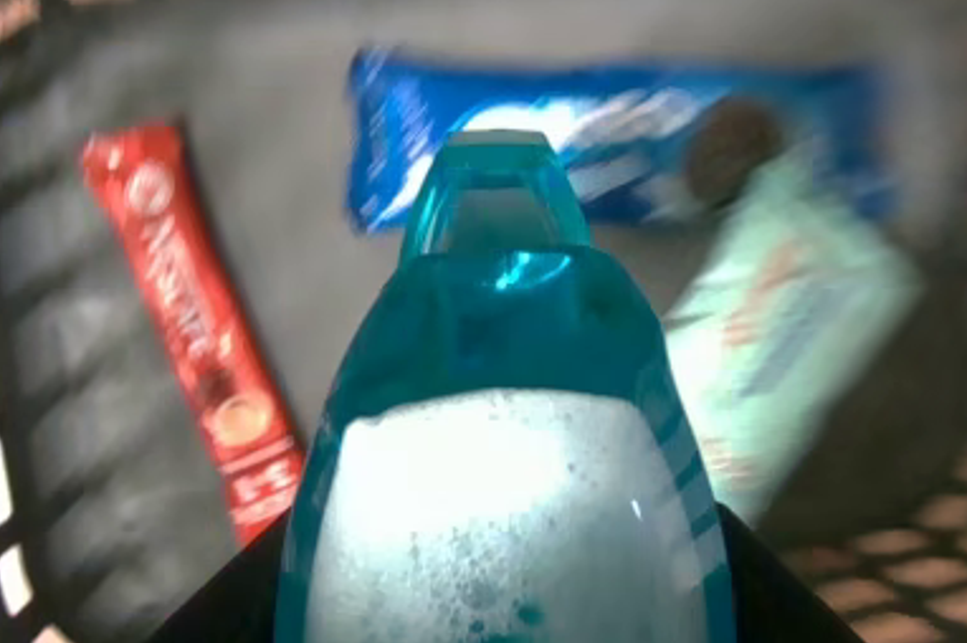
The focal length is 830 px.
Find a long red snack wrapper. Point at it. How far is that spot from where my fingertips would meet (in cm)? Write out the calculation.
Where the fingertips would meet: at (487, 550), depth ≈ 9.5 cm
Long red snack wrapper: at (130, 158), depth ≈ 27.6 cm
Ahead = object depth - fingertip depth = 27.6 - 9.5 = 18.1 cm
Right of the fingertips ≈ -12.2 cm
Down from the fingertips ≈ -6.8 cm
Total distance = √(ahead² + right² + down²) = √(18.1² + (-12.2)² + (-6.8)²) = 22.9 cm
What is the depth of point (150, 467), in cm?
29.0
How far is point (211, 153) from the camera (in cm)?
28.9
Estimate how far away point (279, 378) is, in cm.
29.5
